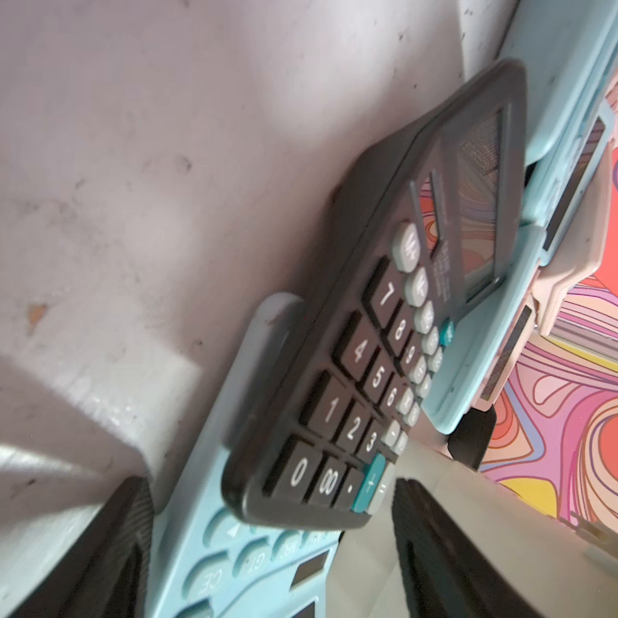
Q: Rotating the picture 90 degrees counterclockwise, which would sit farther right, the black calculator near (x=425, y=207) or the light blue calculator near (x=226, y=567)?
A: The light blue calculator.
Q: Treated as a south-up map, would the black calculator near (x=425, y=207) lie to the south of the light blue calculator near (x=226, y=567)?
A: Yes.
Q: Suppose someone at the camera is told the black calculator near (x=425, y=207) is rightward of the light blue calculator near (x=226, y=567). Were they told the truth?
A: Yes.
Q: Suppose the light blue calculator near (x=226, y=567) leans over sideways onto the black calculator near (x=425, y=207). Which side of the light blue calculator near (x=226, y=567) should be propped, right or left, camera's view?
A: Right.
